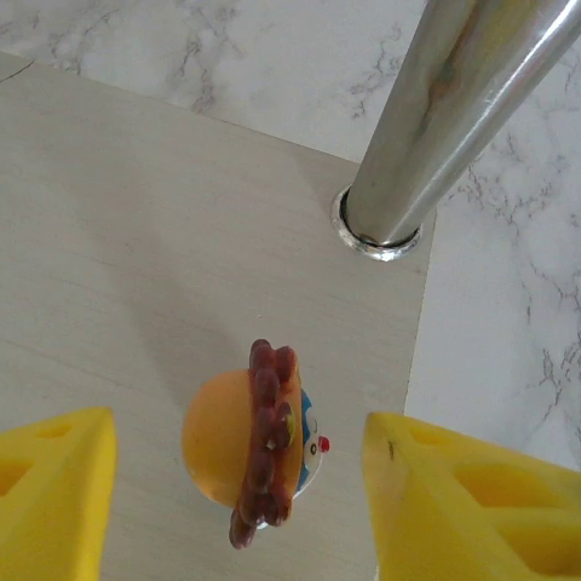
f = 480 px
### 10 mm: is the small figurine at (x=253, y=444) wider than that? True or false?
True.

